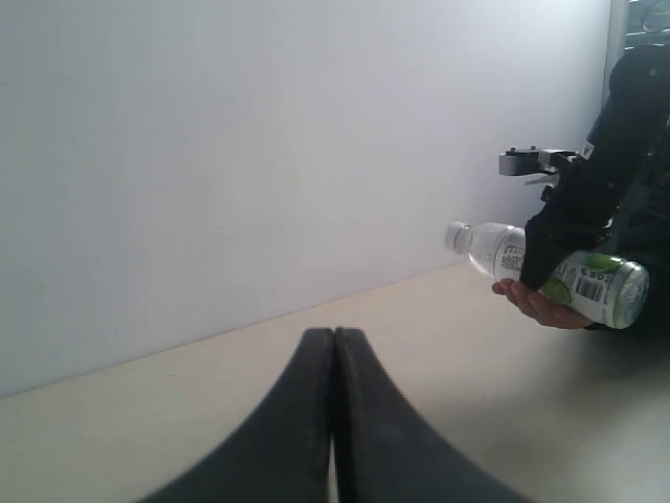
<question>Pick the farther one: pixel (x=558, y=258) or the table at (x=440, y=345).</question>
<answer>the table at (x=440, y=345)</answer>
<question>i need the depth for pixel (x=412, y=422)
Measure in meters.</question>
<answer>0.079 m</answer>
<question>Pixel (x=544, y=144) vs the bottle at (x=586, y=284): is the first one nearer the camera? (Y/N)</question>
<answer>N</answer>
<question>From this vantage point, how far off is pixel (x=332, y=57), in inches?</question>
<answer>31.4 in</answer>
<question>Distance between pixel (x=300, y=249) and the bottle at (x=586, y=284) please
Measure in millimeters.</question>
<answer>504 mm</answer>
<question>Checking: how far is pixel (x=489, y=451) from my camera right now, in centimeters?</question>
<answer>50.4 cm</answer>
